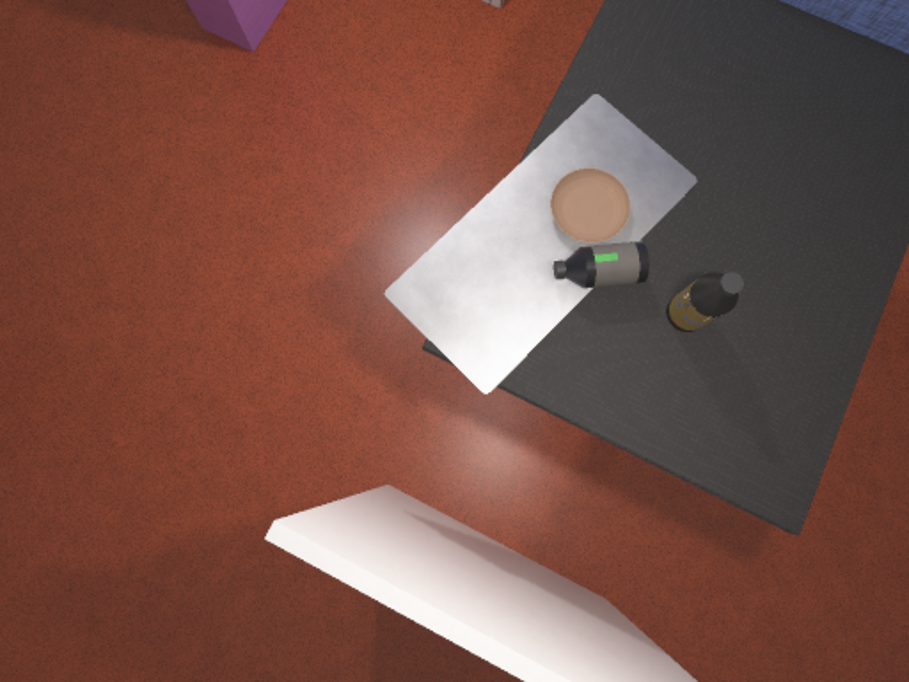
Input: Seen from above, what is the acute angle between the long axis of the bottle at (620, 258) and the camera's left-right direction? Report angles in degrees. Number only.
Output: 6
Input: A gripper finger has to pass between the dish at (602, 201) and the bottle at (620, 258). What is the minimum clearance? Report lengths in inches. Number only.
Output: 0.5
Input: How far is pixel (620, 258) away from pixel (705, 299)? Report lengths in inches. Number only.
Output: 5.6
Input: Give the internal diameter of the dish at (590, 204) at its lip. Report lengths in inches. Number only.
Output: 5.0
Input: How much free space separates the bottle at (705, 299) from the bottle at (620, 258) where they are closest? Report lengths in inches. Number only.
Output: 2.1
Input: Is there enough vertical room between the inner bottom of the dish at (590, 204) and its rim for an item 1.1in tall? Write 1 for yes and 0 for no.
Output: 0
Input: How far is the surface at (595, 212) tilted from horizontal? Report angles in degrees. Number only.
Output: 0
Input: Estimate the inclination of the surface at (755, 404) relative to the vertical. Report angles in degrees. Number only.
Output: 90
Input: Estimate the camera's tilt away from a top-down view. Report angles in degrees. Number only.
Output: 12
